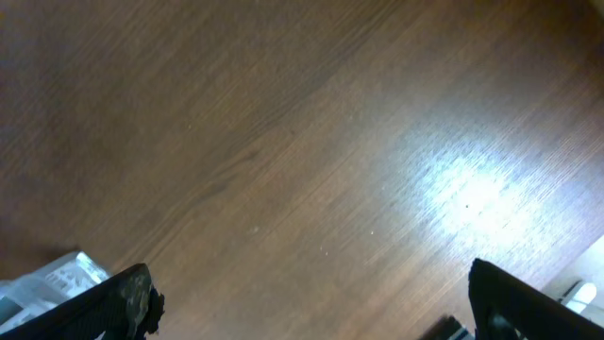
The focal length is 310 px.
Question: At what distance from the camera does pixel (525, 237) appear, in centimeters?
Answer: Looks like 37.4 cm.

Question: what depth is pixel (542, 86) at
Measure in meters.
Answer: The depth is 0.345 m.

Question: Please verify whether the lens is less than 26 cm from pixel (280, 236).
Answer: no

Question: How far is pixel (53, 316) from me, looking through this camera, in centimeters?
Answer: Depth: 6.1 cm.

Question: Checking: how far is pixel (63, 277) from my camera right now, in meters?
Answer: Somewhere near 0.295 m.

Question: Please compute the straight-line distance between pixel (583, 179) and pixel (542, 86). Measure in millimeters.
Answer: roughly 128 mm

